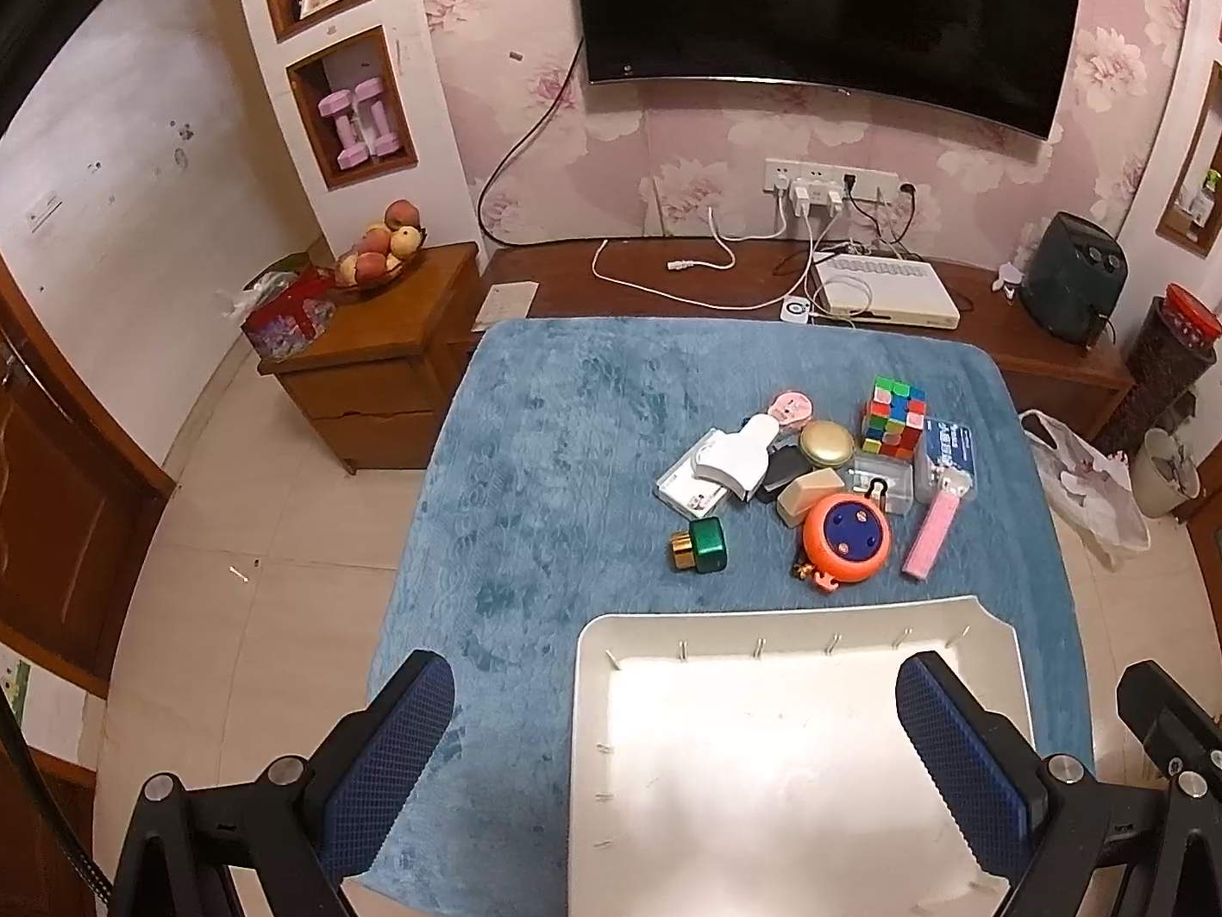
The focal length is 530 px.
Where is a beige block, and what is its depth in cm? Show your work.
Pixel: (807, 494)
Endpoints: (779, 514), (838, 474)
Size in pixels = √((838 - 779)² + (514 - 474)²) = 71 px
True size ≈ 6.4 cm
Distance from the camera = focal length · true size / size in pixels = 530 · 6.4 / 71 = 47.8 cm
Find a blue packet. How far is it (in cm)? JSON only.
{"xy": [949, 451], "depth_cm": 46.4}
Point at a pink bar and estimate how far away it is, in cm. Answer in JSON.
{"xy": [932, 533], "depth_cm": 42.1}
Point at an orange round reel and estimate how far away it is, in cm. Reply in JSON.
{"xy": [846, 537], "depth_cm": 42.1}
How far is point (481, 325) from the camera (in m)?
1.105
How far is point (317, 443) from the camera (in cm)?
141.2
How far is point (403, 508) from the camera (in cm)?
128.0
